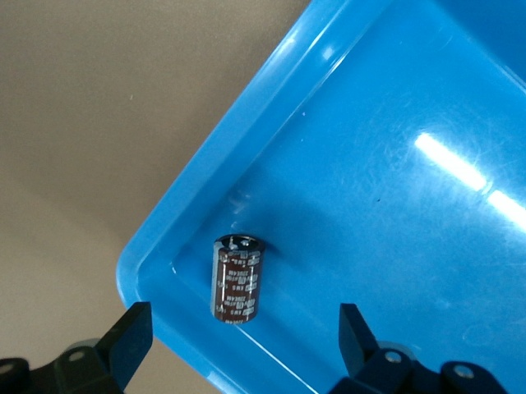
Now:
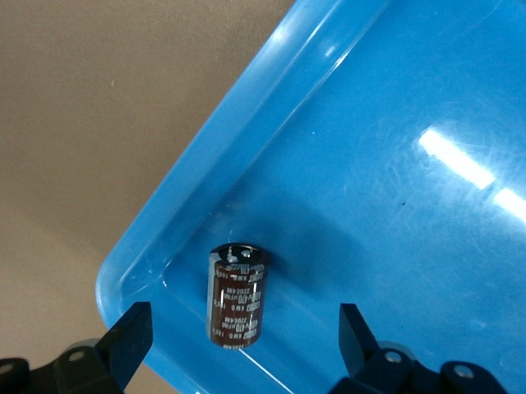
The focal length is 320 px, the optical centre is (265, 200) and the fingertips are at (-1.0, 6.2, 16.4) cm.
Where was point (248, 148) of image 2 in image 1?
[248, 152]
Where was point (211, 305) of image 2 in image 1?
[215, 286]
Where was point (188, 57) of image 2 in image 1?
[196, 76]
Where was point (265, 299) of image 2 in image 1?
[262, 280]
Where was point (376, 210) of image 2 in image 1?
[356, 205]
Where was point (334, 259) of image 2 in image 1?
[322, 246]
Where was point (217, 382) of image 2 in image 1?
[219, 353]
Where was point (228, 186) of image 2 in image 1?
[231, 184]
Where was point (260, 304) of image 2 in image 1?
[257, 285]
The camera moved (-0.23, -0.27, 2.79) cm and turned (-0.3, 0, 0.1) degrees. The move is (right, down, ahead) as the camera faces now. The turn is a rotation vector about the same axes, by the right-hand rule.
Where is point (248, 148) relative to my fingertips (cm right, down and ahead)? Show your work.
In image 1: (248, 152)
Lens distortion: small
With the camera's turn undone = (248, 152) rotated by (0.3, 0, -0.1) degrees = (248, 150)
Shift in y = 150 - 148 = 2 px, too small to triangulate
Depth by eye ≈ 14.6 cm
Right of the camera = (x - centre x) · depth / focal length = (248 - 265) · 14.6 / 320 = -0.8 cm
Down from the camera = (y - centre y) · depth / focal length = (148 - 200) · 14.6 / 320 = -2.4 cm
Offset = (right, down, depth) - fingertips = (-0.8, -2.4, 14.6) - (-1.0, 6.2, 16.4) = (0.2, -8.6, -1.8) cm
If I closed now, would that point be between the fingertips? no
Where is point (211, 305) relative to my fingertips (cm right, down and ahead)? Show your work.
In image 1: (215, 286)
Lens distortion: small
With the camera's turn undone = (215, 286) rotated by (0.3, 0, -0.1) degrees = (215, 284)
Shift in y = 284 - 305 = -21 px
Pixels from centre = 284 - 200 = 84 px
Depth = (focal length · move down - pixels from centre · move ahead) / shift = (320 · (-0.27) - 84 · 2.79) / (-21) = (-86.4 - 234.36) / (-21) = -320.76 / (-21) = 15.3 cm
Right of the camera = (x - centre x) · depth / focal length = (211 - 265) · 15.3 / 320 = -2.6 cm
Down from the camera = (y - centre y) · depth / focal length = (305 - 200) · 15.3 / 320 = 5.0 cm
Offset = (right, down, depth) - fingertips = (-2.6, 5.0, 15.3) - (-1.0, 6.2, 16.4) = (-1.6, -1.2, -1.1) cm
If I closed now, would that point be between the fingertips? maybe
